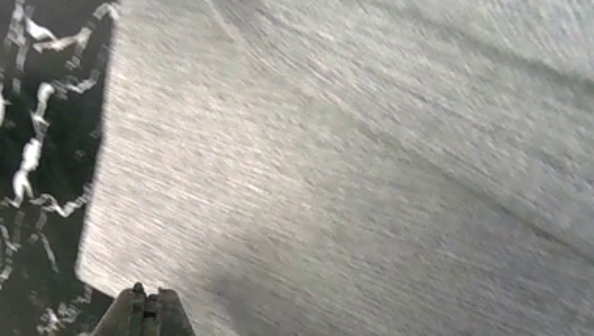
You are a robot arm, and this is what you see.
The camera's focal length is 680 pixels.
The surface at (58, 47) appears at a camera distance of 23 cm.
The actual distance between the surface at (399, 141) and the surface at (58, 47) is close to 14 cm.
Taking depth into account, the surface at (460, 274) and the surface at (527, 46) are 4 cm apart.
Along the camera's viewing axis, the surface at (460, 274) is 13 cm out.
